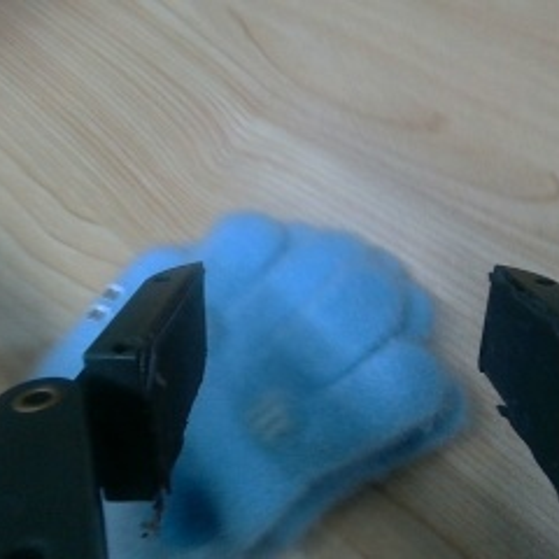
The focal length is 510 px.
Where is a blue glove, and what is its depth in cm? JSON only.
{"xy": [327, 399], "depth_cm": 11.3}
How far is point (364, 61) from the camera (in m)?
0.175
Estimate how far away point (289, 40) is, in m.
0.185
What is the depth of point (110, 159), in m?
0.175
